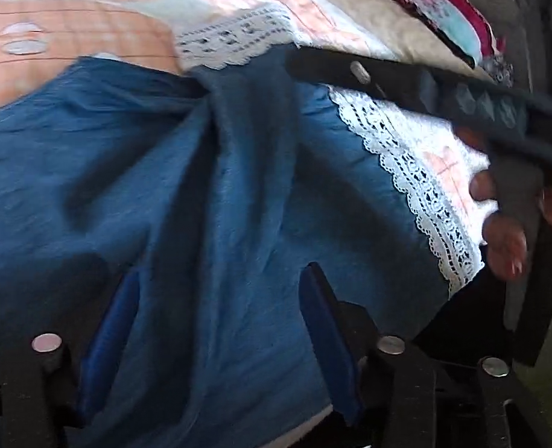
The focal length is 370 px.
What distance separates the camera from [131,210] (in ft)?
0.512

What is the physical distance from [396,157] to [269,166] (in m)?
0.146

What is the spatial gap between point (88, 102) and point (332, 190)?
15.7 cm

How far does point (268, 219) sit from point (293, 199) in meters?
0.032

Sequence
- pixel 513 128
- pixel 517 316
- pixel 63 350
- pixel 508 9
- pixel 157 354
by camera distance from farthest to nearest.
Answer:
pixel 508 9 > pixel 517 316 > pixel 157 354 > pixel 513 128 > pixel 63 350

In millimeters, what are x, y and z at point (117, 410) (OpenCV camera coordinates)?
(-55, 71, 117)

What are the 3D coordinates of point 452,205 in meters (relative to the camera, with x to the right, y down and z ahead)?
(0.152, -0.012, 0.294)

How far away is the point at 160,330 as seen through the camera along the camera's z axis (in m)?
0.141

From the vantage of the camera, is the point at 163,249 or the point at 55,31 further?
the point at 55,31

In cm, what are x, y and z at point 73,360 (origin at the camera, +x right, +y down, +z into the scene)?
(-4.2, 3.1, 6.8)

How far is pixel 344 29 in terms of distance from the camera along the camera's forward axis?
1.592 ft

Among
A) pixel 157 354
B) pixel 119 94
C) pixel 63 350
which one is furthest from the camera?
pixel 119 94

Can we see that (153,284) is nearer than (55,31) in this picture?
Yes

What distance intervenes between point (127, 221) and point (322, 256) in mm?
106

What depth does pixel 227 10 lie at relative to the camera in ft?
1.219

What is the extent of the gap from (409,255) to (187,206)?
0.156 meters

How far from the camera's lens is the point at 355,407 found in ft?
0.231

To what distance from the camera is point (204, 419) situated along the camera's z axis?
133 millimetres

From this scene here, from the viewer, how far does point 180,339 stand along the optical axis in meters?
0.144

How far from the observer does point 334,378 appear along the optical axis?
0.085 m

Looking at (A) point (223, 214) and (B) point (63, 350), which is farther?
(A) point (223, 214)

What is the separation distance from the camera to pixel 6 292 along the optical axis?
110 mm

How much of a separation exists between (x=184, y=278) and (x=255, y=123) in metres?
0.099
